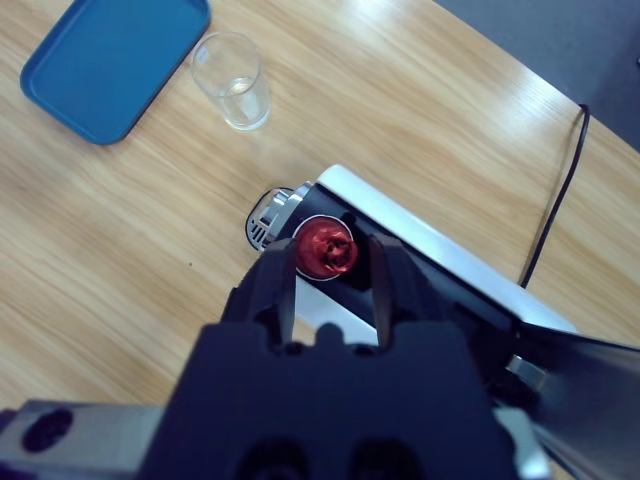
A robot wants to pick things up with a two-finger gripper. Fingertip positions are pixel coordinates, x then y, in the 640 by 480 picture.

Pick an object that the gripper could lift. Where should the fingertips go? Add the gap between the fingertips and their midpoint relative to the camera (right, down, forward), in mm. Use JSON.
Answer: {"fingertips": [[192, 89], [269, 70]], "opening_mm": 88, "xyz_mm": [-108, -192, 327]}

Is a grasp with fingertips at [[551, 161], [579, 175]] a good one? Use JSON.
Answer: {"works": true}

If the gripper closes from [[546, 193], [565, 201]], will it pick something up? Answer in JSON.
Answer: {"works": true}

